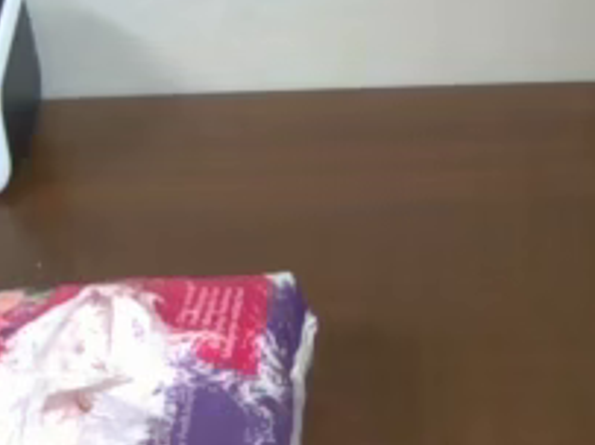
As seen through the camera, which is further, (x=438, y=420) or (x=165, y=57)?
(x=165, y=57)

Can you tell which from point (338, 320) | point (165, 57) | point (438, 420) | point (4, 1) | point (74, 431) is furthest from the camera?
point (165, 57)

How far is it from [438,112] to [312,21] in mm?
101

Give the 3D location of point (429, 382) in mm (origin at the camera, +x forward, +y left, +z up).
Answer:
(371, -52, -62)

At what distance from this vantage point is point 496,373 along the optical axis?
0.37 metres

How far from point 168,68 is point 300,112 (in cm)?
9.7

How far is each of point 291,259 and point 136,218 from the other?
9.5cm

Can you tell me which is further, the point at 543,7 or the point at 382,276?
the point at 543,7

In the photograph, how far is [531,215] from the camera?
469 mm

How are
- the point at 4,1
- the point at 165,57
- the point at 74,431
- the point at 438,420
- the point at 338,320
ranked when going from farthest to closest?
1. the point at 165,57
2. the point at 4,1
3. the point at 338,320
4. the point at 438,420
5. the point at 74,431

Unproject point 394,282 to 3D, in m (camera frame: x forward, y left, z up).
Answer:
(0.433, -0.045, -0.027)

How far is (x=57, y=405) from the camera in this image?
0.950ft

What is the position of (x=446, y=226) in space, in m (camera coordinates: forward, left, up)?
(0.468, -0.075, -0.002)

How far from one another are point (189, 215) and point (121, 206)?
0.04 metres

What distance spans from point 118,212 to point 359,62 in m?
0.20

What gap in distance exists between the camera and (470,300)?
1.356 ft

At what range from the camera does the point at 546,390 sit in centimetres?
36.0

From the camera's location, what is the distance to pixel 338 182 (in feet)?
1.70

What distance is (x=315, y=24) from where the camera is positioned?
0.61 metres

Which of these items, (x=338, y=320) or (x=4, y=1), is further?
(x=4, y=1)

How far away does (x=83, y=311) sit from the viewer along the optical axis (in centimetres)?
32.7

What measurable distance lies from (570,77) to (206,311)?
37.3 cm

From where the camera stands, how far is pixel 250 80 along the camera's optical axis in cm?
63.4
